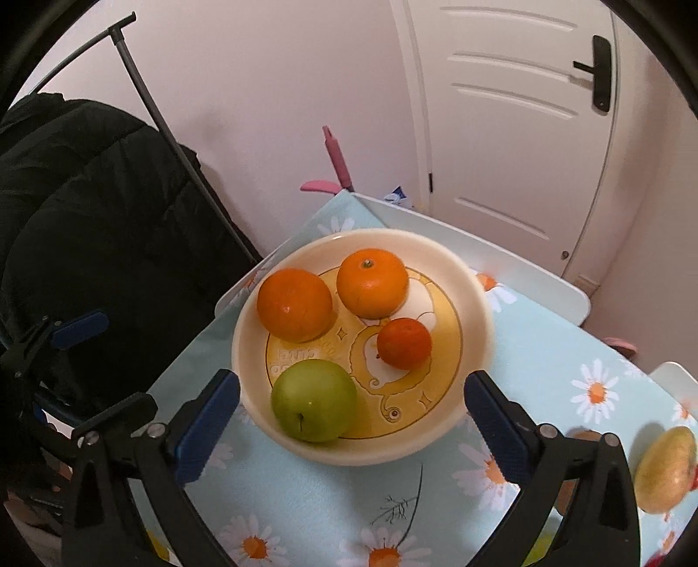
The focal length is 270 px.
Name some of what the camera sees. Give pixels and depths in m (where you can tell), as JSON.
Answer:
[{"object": "yellow fruit", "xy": [665, 476]}, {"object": "cream plate", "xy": [476, 314], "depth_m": 0.181}, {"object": "green apple", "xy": [314, 399], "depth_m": 0.139}, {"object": "small mandarin", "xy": [404, 343], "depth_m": 0.173}, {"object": "kiwi", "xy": [580, 436]}, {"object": "black jacket", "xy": [87, 196]}]

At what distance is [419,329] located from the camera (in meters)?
0.18

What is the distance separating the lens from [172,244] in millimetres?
380

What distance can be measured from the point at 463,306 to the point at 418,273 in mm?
56

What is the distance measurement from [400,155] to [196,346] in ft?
3.59

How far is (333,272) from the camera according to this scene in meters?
0.26

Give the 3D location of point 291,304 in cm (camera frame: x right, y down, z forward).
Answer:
(-4.2, 0.5, 19.3)

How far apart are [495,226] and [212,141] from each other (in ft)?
3.88

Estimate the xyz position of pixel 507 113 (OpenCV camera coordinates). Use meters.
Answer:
(0.567, -0.661, 0.668)

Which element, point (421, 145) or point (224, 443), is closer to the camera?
point (224, 443)

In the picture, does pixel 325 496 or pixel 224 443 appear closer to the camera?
pixel 325 496

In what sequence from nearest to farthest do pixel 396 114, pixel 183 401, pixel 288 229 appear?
pixel 183 401
pixel 288 229
pixel 396 114

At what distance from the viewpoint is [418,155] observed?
1.10 m

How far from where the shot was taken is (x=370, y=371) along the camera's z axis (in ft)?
0.64

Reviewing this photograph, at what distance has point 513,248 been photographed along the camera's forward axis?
110.7 centimetres

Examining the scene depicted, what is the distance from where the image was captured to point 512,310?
0.20 m

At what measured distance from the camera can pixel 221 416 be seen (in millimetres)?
86

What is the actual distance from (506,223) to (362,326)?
114.3 cm
